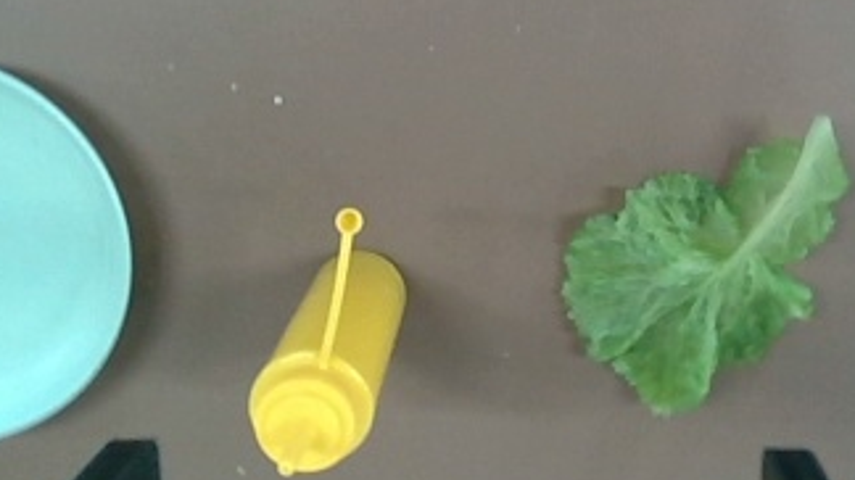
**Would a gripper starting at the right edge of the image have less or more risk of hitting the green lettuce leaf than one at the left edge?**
more

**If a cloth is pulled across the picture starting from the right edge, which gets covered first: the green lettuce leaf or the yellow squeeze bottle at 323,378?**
the green lettuce leaf

